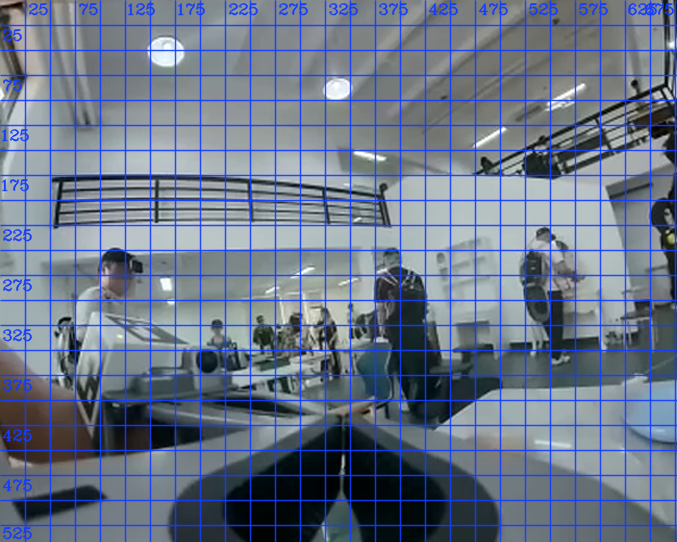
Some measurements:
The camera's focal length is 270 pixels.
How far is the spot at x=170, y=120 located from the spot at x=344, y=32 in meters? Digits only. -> 3.57
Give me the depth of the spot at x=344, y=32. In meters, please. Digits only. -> 4.13
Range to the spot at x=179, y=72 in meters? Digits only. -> 3.96
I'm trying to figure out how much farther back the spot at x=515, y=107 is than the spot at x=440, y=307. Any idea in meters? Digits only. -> 1.52
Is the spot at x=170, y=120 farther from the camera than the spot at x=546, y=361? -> yes
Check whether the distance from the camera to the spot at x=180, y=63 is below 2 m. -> no
